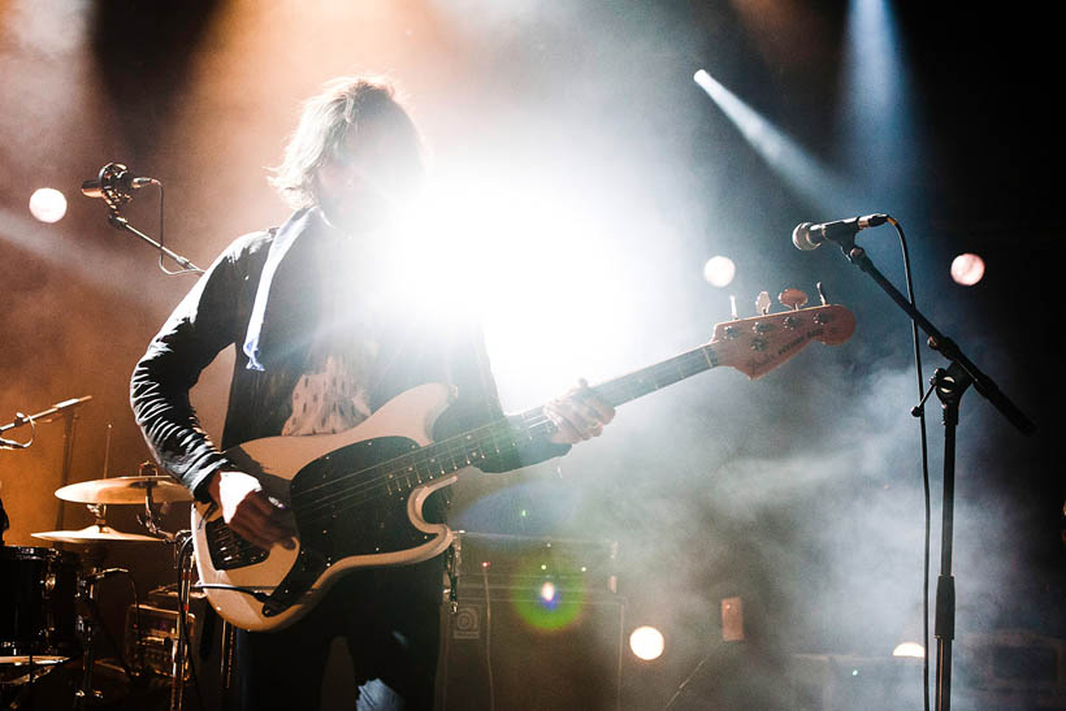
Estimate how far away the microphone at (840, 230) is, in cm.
250.4
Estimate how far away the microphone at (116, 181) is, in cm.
323.0
